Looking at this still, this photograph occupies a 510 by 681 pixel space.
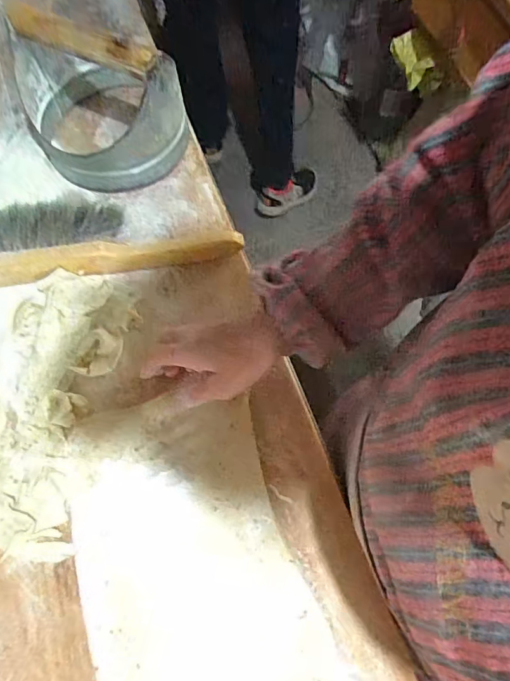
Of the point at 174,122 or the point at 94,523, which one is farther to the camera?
the point at 174,122

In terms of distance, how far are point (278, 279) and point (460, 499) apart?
22.6 centimetres

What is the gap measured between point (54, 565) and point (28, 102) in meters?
0.509

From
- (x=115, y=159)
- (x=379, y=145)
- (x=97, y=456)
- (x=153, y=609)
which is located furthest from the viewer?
(x=379, y=145)

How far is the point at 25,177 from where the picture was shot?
0.584m

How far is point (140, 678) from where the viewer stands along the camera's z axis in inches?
13.96

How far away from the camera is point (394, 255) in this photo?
1.152 feet

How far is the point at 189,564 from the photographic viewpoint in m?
0.394

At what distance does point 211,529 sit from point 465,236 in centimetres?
31.7

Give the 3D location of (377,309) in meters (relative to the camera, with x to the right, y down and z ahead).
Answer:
(0.101, -0.023, 0.380)

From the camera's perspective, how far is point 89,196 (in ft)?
1.946

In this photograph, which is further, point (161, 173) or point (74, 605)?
point (161, 173)

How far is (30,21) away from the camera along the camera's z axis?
20.75 inches

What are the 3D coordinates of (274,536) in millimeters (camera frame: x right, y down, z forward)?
(18, 178, 398)

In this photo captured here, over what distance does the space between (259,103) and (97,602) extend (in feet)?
5.987

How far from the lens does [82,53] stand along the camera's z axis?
526 mm

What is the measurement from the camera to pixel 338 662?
35.6cm

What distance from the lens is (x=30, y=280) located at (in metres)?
0.527

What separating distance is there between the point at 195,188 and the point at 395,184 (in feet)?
0.996

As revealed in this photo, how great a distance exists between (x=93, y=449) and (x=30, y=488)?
0.063 metres

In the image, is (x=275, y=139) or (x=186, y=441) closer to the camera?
(x=186, y=441)

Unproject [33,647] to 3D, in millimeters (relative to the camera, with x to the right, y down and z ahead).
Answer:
(-190, 265, 380)

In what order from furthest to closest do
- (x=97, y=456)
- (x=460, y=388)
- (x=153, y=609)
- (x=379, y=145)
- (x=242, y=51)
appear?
(x=379, y=145) → (x=242, y=51) → (x=97, y=456) → (x=153, y=609) → (x=460, y=388)
